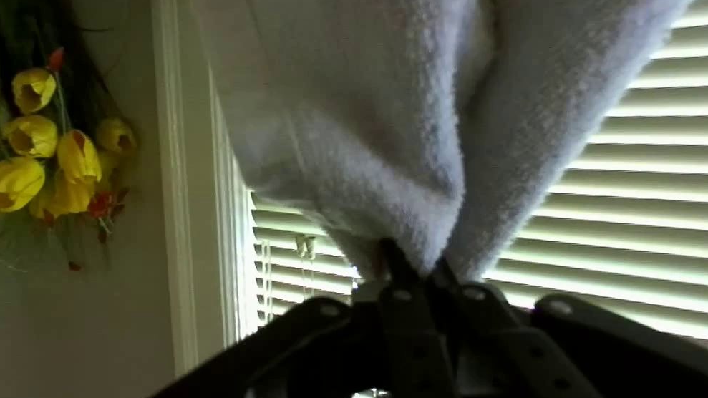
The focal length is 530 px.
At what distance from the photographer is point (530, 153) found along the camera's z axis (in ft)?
0.45

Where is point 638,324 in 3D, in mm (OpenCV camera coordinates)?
(61, 27, 118)

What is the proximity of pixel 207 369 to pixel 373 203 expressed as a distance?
0.06 m

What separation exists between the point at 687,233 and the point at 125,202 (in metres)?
0.61

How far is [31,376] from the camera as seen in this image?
80.4 cm

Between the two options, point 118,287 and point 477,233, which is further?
point 118,287

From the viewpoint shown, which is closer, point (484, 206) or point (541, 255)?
point (484, 206)

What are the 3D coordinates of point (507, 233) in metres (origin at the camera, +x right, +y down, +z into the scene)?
(0.041, 0.009, 0.145)

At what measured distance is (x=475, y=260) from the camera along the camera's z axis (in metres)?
0.15

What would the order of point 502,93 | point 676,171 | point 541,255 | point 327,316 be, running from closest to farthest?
point 327,316, point 502,93, point 676,171, point 541,255

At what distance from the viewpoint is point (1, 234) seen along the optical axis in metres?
0.65

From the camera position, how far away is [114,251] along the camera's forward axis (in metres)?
0.71

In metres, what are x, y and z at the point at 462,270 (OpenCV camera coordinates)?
(0.030, 0.020, 0.149)

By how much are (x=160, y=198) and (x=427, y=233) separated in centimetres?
56.8

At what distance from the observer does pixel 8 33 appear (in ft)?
1.81

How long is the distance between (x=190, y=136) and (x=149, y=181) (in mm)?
111

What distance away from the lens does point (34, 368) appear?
0.81 m

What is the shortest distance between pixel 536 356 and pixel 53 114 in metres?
0.59

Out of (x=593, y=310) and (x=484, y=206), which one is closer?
(x=593, y=310)

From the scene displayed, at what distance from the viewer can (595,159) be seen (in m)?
0.41

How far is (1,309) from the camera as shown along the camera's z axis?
0.74 m

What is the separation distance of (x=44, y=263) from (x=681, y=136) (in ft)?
2.56

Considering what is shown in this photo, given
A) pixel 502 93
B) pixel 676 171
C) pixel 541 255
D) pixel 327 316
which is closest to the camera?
pixel 327 316
